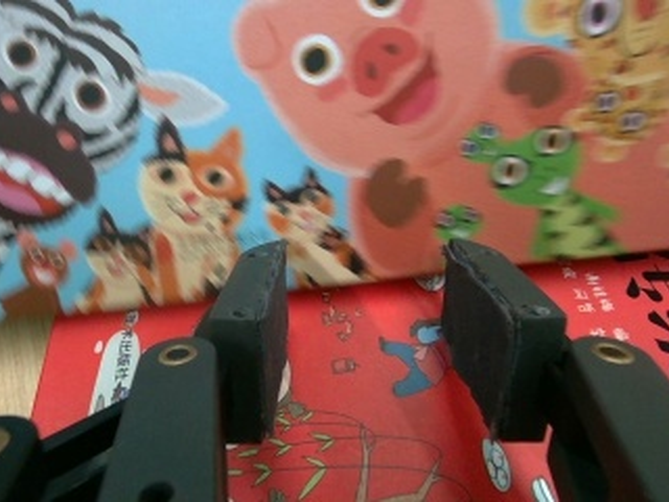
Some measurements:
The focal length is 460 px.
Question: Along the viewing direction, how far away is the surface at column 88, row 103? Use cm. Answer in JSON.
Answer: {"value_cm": 9.8}

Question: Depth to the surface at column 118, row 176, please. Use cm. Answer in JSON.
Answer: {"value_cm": 10.3}

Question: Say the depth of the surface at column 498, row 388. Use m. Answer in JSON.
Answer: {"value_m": 0.070}

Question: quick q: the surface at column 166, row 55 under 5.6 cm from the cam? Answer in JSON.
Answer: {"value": false}

